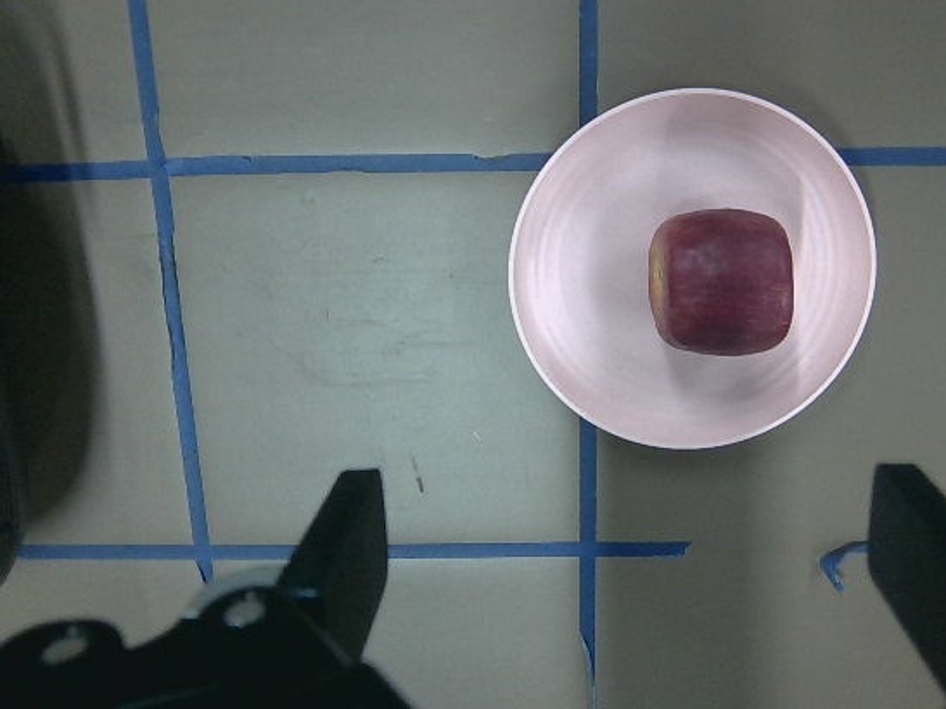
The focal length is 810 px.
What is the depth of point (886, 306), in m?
0.466
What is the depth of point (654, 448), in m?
0.486
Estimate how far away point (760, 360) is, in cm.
46.5
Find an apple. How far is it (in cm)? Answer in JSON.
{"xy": [720, 263], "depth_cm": 38.2}
